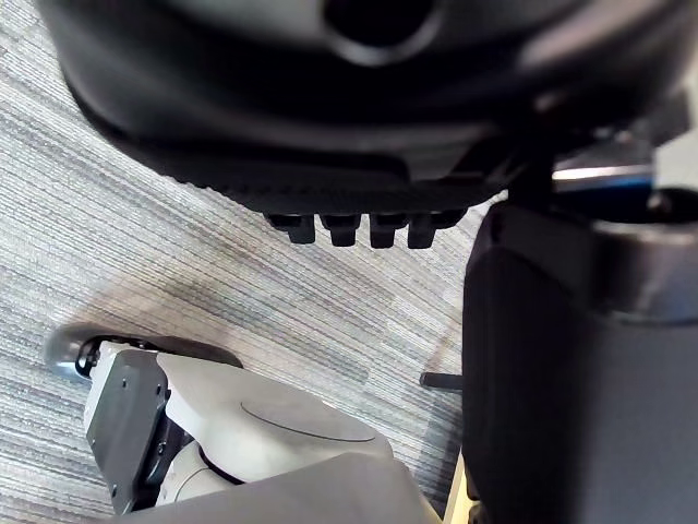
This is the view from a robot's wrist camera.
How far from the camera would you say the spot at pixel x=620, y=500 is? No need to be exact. Approx. 39mm.
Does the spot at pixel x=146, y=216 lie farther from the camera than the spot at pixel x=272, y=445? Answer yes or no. Yes.
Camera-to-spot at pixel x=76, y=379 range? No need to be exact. Approx. 344mm.
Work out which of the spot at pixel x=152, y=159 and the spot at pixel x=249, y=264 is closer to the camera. The spot at pixel x=152, y=159.
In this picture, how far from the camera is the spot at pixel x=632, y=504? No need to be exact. Approx. 39mm.
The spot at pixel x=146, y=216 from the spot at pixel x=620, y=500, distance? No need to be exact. Approx. 448mm.
